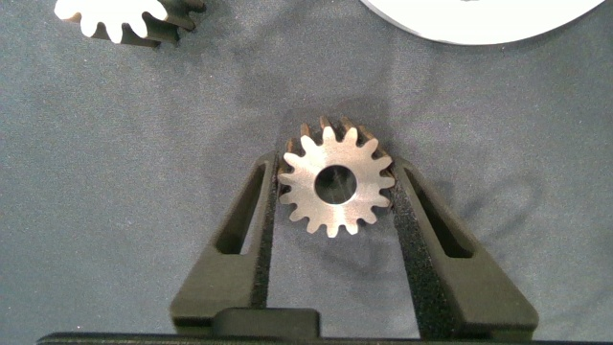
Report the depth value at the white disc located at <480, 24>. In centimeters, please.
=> 10.8cm
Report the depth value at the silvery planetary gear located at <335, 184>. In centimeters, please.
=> 13.0cm
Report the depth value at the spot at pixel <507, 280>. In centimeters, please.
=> 7.0cm
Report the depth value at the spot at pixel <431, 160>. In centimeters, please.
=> 13.4cm
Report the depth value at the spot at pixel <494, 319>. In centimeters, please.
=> 6.2cm
